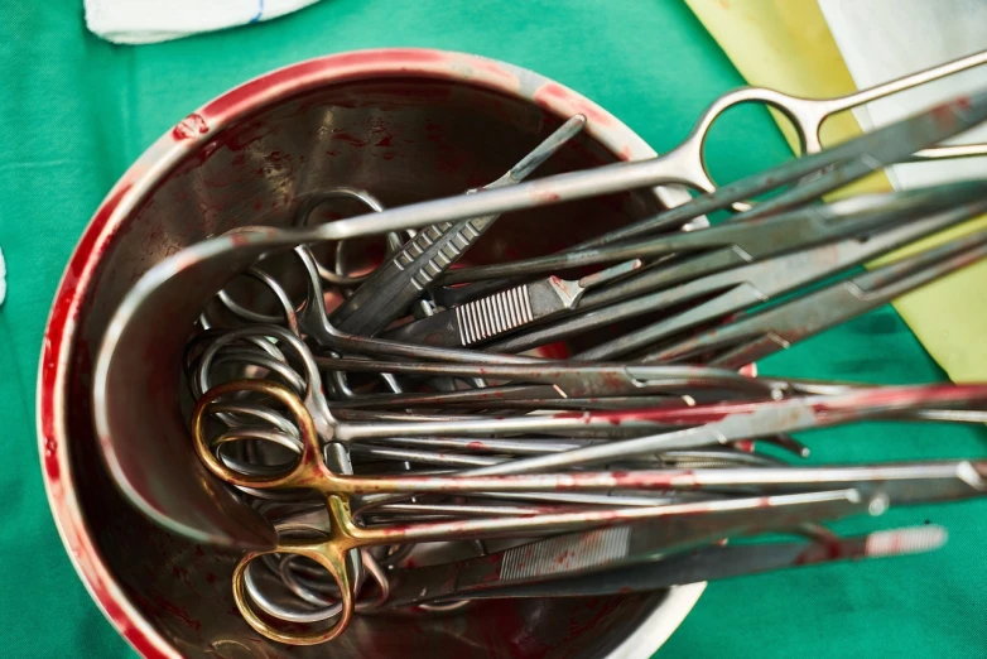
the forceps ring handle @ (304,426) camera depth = 28.5 cm
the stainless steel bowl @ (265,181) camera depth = 32.3 cm
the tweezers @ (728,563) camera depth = 26.9 cm
